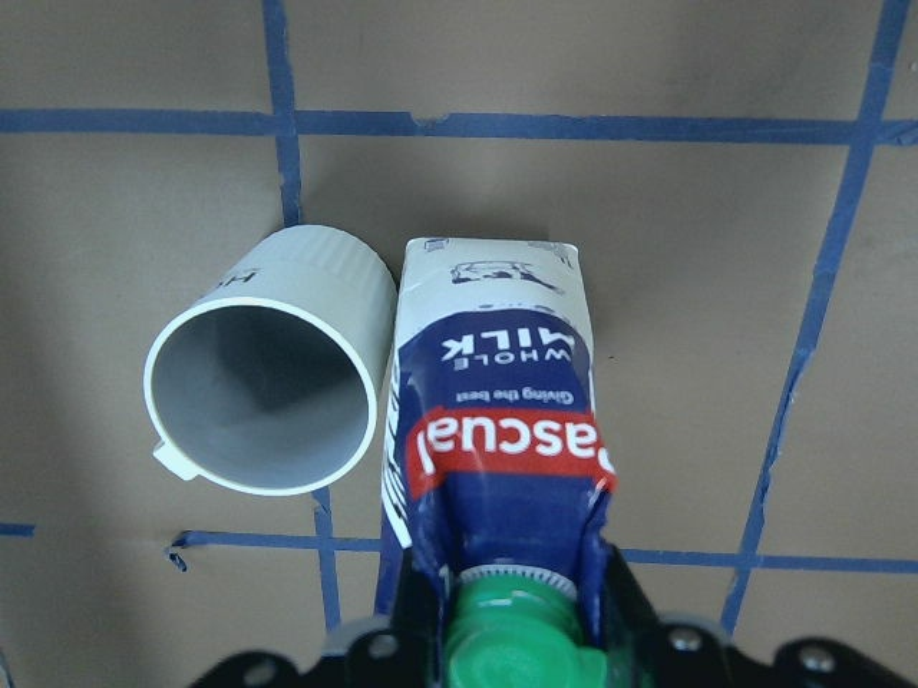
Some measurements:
Operator: How far from the camera would you say the cup is?
Robot: About 314 millimetres
Operator: Tell me whether the hand should shift up or down, as the wrist camera sees it, to point at the cup.
Robot: Up
Operator: Whether the cup is to the gripper's right.
Robot: No
